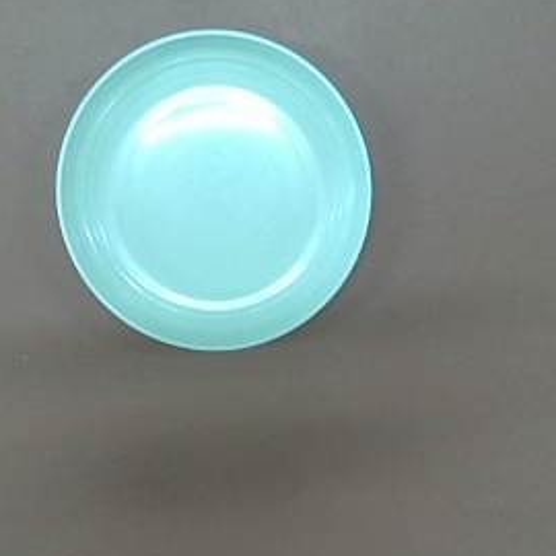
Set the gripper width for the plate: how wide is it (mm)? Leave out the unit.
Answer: 196
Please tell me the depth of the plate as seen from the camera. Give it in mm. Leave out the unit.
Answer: 514
